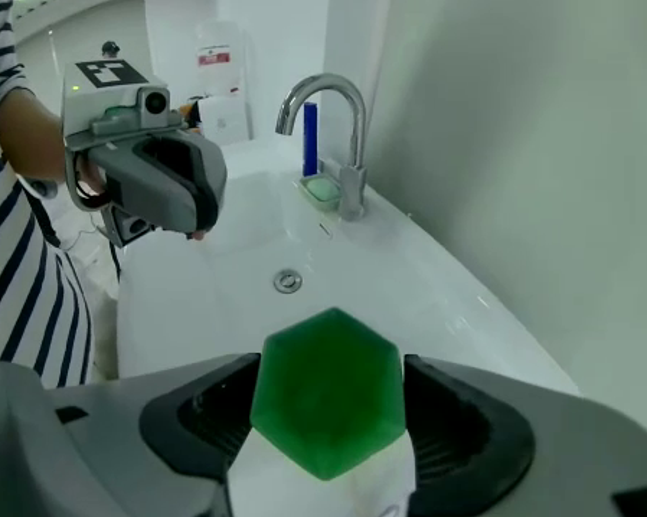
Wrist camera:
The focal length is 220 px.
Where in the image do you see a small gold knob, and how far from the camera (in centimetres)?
I can't spot any small gold knob.
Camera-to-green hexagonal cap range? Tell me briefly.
The green hexagonal cap sits about 7.2 centimeters away.
